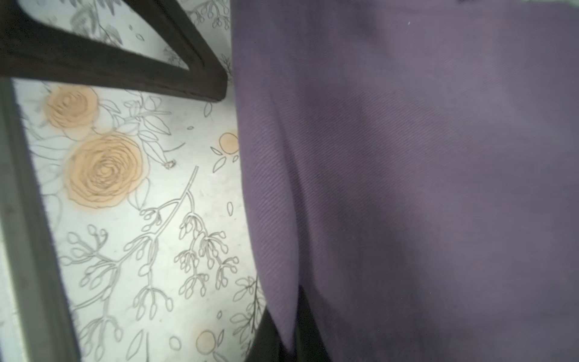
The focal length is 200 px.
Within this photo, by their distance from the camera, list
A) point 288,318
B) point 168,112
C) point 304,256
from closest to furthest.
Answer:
point 288,318
point 304,256
point 168,112

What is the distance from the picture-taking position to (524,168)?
103 mm

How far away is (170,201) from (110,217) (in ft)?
0.096

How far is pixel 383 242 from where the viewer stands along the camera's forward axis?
99mm

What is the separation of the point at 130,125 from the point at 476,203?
18.6 centimetres

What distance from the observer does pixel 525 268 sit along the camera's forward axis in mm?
95

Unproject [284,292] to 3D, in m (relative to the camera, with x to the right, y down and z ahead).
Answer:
(-0.001, 0.041, 0.081)

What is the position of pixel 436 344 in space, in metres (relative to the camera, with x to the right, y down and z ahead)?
(0.067, 0.068, 0.091)

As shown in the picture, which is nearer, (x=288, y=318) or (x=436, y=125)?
(x=288, y=318)

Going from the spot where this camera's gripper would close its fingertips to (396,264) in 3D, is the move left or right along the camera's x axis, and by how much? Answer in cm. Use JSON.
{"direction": "right", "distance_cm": 5.2}

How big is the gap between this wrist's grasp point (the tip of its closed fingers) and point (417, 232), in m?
0.068

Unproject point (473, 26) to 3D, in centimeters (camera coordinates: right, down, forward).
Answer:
(11.2, -8.6, 12.1)

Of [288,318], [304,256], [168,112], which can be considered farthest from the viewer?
[168,112]

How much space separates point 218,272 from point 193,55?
95 mm

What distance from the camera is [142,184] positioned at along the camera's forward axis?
0.108 meters

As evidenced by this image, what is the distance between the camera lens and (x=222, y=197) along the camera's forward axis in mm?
111

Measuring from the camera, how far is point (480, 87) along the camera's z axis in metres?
0.113

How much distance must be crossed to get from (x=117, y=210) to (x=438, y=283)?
0.161 meters

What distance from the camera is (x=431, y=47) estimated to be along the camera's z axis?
117mm

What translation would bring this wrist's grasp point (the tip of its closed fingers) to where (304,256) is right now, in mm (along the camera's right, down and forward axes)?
(8, -17, 3)

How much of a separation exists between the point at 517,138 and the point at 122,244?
0.209 metres

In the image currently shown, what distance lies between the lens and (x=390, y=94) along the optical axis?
0.358ft

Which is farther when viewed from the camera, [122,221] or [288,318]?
[122,221]

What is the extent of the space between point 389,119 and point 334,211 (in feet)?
0.175

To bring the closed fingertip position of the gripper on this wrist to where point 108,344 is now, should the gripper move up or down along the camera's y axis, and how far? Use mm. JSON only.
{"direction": "down", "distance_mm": 19}

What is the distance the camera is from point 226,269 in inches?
4.08
